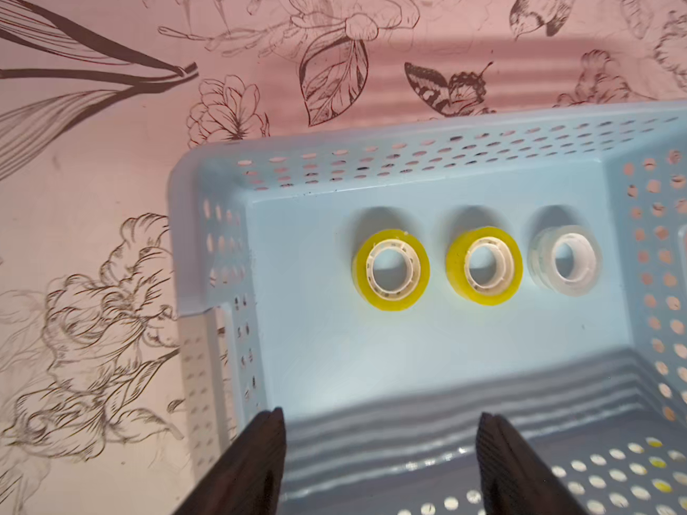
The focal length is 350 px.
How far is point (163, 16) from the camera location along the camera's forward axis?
231 mm

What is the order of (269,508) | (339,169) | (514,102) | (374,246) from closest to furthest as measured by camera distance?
(269,508)
(339,169)
(374,246)
(514,102)

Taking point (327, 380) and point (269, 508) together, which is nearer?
point (269, 508)

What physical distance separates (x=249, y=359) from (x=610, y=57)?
0.333 meters

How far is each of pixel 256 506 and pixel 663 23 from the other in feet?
1.306

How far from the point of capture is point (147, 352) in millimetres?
233

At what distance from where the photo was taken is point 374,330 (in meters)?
0.237

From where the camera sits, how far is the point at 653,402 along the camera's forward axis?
9.29 inches

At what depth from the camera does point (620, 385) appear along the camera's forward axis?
0.808ft

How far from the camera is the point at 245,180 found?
0.193 metres

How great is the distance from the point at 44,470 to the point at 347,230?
0.706ft

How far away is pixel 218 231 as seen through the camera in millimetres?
183

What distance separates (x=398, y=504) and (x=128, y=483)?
0.160m

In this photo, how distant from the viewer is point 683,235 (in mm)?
198

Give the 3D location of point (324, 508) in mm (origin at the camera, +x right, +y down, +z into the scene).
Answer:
(-10, 146, 234)

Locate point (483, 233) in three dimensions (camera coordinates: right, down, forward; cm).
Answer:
(9.2, -1.5, 22.4)

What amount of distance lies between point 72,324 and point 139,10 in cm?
18.5

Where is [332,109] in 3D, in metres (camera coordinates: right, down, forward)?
(-0.006, -0.094, 0.237)

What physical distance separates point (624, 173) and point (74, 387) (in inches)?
14.81

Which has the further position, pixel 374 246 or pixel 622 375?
pixel 622 375

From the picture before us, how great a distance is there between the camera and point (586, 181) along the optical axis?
24.3 cm

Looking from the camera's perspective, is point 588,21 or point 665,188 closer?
point 665,188

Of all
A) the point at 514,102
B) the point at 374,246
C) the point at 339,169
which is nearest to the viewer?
the point at 339,169
